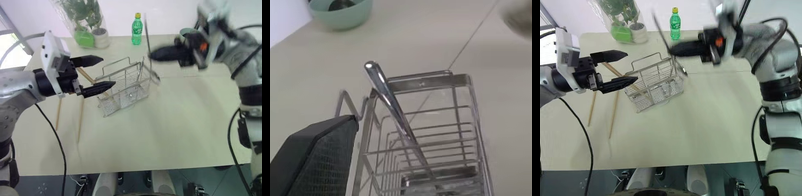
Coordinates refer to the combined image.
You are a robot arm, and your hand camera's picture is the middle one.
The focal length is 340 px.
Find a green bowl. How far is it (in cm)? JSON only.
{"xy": [345, 21], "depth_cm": 68.2}
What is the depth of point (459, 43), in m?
0.58
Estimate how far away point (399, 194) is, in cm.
33.6
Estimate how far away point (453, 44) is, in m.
0.58
